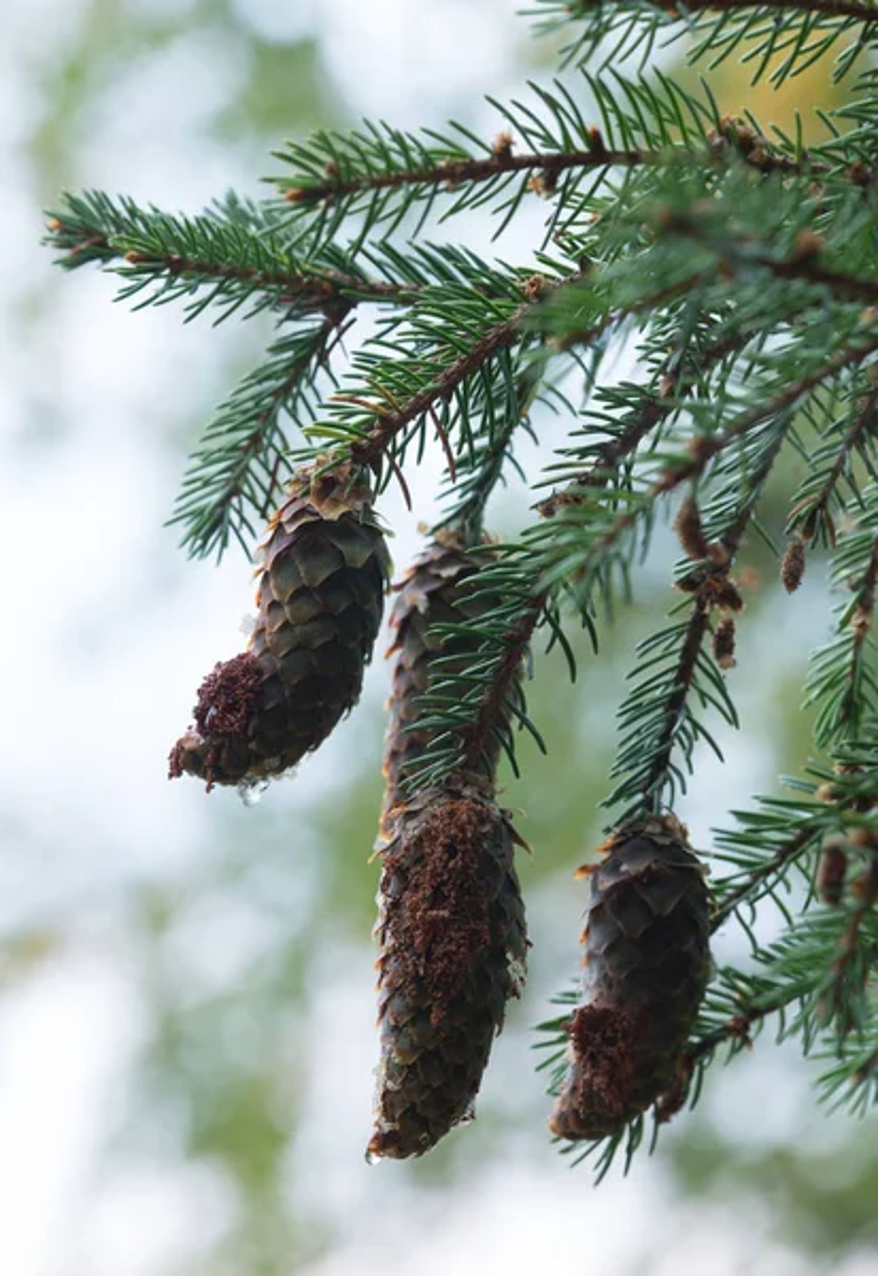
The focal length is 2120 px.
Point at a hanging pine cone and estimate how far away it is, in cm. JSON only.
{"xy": [445, 964], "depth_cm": 50.8}
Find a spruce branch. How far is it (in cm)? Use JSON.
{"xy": [209, 258], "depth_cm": 60.1}
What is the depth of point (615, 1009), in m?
0.504
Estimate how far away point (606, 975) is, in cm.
51.2
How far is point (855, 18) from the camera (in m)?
0.532
